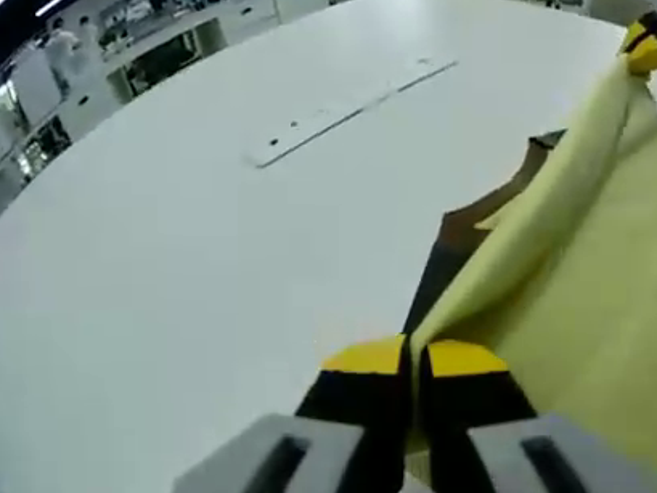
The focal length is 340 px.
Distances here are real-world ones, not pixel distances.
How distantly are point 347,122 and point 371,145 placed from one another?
5.6 cm

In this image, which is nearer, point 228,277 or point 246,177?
point 228,277

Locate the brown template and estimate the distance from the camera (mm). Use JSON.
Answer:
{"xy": [473, 220], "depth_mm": 206}

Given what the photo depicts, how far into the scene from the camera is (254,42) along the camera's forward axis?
0.694 meters

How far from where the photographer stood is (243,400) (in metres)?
0.180

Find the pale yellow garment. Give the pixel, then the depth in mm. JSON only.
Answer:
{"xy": [636, 286], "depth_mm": 133}

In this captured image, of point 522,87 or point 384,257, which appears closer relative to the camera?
point 384,257

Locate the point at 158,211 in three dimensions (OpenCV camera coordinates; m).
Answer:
(-0.184, -0.030, 0.328)

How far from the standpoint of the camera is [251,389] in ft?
0.603

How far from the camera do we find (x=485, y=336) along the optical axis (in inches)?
5.38

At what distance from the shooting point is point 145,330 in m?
0.232

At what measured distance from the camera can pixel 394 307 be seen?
0.192 metres

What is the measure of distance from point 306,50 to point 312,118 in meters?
0.282

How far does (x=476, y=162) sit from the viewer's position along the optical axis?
0.812ft

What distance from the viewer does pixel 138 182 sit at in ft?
1.267

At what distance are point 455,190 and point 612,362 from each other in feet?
0.536

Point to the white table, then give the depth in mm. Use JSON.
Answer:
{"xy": [171, 252], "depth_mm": 278}

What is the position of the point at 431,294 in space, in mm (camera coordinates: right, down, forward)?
(57, 28, 186)

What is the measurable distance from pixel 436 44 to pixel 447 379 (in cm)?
50.9

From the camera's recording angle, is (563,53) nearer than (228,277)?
No
